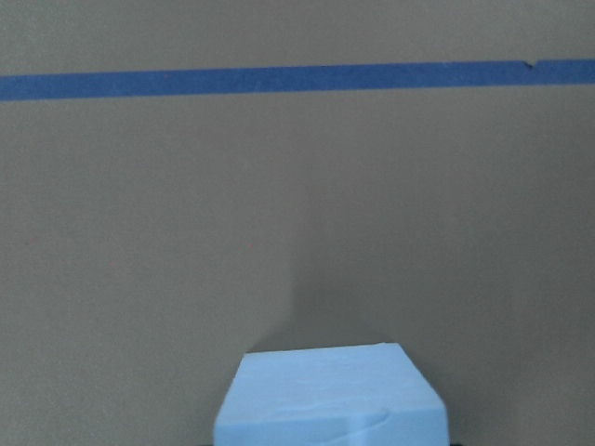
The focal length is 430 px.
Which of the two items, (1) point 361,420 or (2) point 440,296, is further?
(2) point 440,296

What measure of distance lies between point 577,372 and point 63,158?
0.23 meters

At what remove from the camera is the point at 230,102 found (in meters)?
0.17

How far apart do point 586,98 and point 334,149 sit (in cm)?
10.2

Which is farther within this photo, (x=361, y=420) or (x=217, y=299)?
(x=217, y=299)

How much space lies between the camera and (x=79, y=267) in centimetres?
17.5

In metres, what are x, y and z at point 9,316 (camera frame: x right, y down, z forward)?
(-0.117, 0.037, 0.175)

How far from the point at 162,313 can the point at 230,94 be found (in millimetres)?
93

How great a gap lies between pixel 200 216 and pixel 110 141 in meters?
0.05

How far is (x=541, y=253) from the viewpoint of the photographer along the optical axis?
17.3 cm

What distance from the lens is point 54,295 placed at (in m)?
0.17

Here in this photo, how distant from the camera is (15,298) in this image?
17.5cm

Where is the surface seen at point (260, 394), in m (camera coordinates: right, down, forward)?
(-0.011, 0.053, 0.135)

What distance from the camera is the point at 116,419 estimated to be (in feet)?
0.58

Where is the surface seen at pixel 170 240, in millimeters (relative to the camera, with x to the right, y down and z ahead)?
(-51, 6, 174)

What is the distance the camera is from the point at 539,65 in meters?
0.17

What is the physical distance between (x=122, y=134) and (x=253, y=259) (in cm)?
7.3

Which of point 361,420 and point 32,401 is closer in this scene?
point 361,420

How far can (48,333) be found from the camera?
0.17 m

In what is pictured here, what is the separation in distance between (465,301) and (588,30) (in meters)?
0.12

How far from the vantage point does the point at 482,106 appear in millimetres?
172
